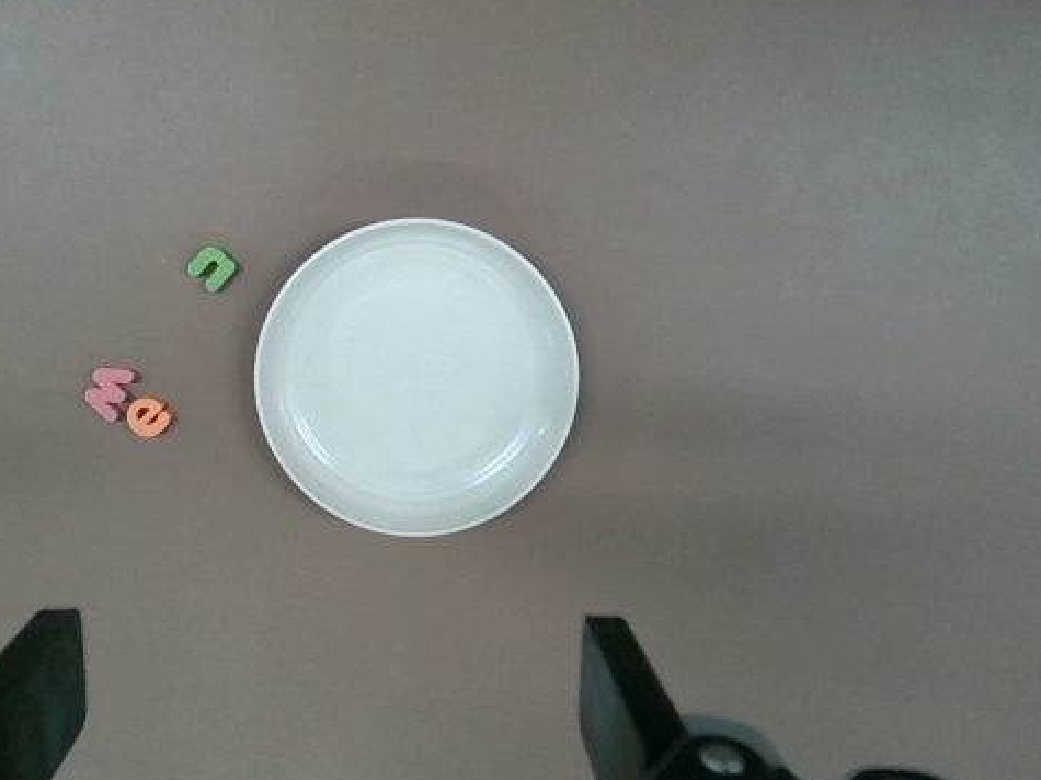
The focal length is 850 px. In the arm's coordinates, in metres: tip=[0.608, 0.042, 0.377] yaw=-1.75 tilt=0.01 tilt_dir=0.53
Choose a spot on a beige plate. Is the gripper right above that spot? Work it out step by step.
Beige plate: at (417, 375)
Where the gripper would land: (376, 355)
Error right in the picture ≈ 0.026 m
Error up in the picture ≈ -0.014 m
Picture right, in the arm's axes = (cos(yaw), sin(yaw)) = (cos(-1.75), sin(-1.75)) = (-0.178, -0.984)
Picture up, in the arm's axes = (-sin(yaw), cos(yaw)) = (0.984, -0.178)
Move = error right × picture right + error up × picture up = 0.026 × (-0.178, -0.984) + (-0.014) × (0.984, -0.178) = (-0.018, -0.023) m
New position = tip + move = (0.608, 0.042) + (-0.018, -0.023) = (0.590, 0.019) m
Length of the move = √((-0.018)² + (-0.023)²) = 0.029 m
Lined up (within 0.02 m)? 0.029 ≥ 0.02, so no
